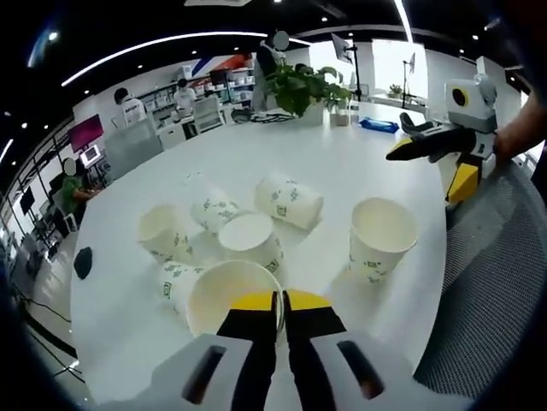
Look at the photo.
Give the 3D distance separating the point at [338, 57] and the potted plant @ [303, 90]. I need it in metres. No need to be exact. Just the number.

1.51

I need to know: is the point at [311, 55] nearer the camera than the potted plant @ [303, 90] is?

nope

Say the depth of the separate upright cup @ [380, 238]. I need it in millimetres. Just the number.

173

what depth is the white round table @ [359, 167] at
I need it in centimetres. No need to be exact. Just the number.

40

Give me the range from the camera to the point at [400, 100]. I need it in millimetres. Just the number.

2460

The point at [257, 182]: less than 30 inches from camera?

yep

